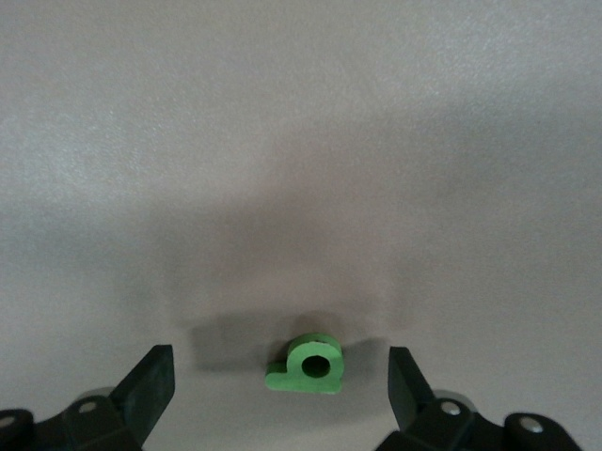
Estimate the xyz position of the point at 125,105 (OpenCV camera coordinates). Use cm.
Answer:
(-6.7, -4.7, 13.6)

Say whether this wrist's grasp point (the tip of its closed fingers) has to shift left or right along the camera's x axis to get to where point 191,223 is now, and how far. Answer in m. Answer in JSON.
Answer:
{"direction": "left", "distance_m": 0.035}

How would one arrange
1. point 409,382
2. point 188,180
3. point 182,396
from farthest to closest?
point 182,396
point 188,180
point 409,382

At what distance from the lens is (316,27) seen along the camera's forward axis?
0.423ft

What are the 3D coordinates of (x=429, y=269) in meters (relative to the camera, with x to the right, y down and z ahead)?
(0.051, 0.016, 0.148)

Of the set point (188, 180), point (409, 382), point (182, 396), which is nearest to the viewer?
point (409, 382)

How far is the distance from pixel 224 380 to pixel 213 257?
0.06 meters

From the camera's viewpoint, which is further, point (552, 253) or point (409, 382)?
point (552, 253)

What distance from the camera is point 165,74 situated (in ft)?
0.44

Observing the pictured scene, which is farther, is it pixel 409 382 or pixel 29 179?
pixel 29 179

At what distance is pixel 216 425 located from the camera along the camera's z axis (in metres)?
0.17

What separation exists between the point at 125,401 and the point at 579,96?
189 mm

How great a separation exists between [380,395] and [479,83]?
0.13 metres

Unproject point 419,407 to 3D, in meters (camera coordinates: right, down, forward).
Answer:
(0.036, 0.056, 0.113)

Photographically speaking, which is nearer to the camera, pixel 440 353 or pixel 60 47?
pixel 60 47

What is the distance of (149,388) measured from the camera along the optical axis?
12.7 centimetres

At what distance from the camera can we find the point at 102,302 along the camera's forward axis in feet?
0.51

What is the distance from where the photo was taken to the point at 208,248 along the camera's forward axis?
0.15 m

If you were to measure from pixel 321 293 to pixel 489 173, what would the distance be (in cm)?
8.1

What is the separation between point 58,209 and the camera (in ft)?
0.48

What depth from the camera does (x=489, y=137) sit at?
13.6 centimetres

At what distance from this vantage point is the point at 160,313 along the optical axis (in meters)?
0.15

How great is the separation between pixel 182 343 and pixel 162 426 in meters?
0.04

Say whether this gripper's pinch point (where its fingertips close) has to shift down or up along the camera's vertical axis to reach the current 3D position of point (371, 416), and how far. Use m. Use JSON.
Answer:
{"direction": "down", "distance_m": 0.023}

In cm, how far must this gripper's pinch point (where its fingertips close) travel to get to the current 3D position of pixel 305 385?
1.6

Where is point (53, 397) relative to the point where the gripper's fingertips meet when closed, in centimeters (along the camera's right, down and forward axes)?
(-10.4, 1.5, 0.0)

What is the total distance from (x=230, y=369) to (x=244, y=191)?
79mm
